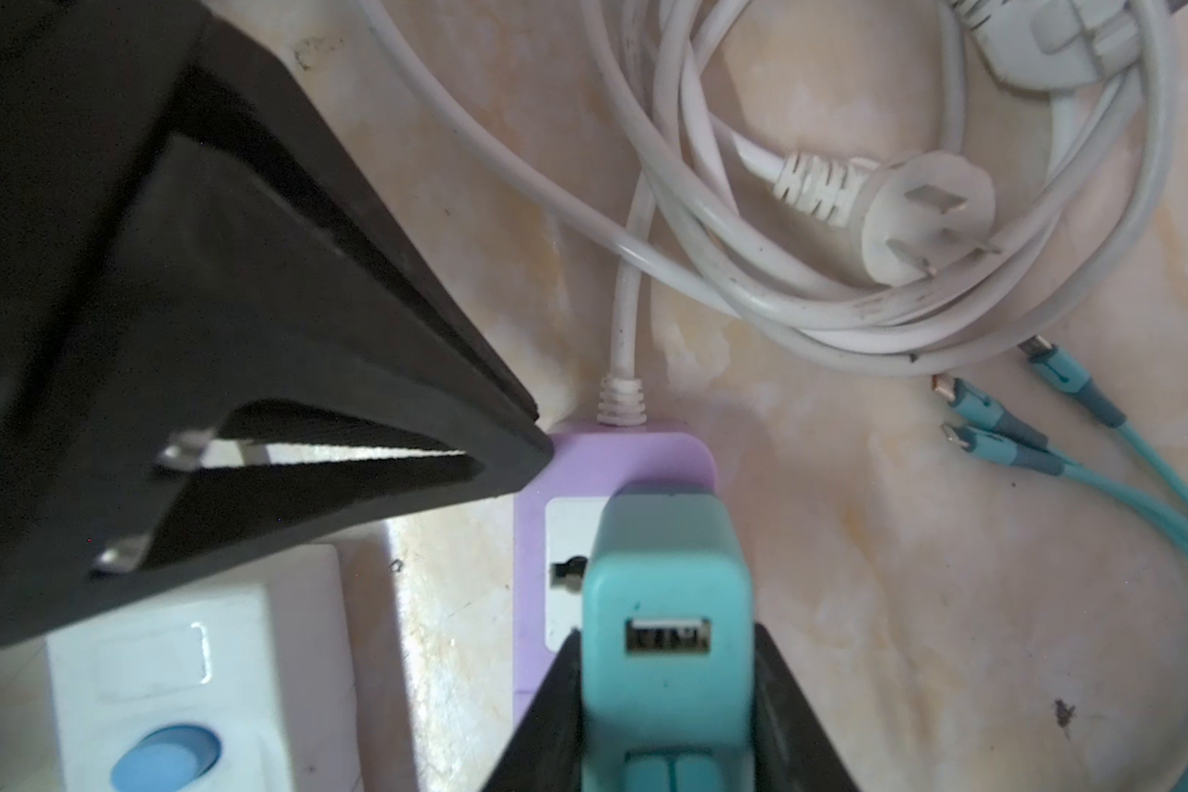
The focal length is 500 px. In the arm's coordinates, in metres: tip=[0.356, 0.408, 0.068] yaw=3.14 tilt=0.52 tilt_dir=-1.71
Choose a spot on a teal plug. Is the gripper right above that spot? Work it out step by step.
Teal plug: at (668, 593)
Going straight down, the gripper lands at: (659, 653)
Gap right in the image ≈ 0.000 m
Gap up in the image ≈ 0.019 m
Image right, in the arm's axes = (cos(yaw), sin(yaw)) = (cos(3.14), sin(3.14)) = (-1.000, 0.002)
Image up, in the arm's axes = (-sin(yaw), cos(yaw)) = (-0.002, -1.000)
Move = gap right * image right + gap up * image up = 0.000 * (-1.000, 0.002) + 0.019 * (-0.002, -1.000) = (0.000, -0.019) m
Target = tip + move = (0.356, 0.408) + (0.000, -0.019) = (0.356, 0.389) m
Distance to move = sqrt(0.000^2 + (-0.019)^2) = 0.019 m
Lined up (within 0.02 m)? 0.019 < 0.02, so yes
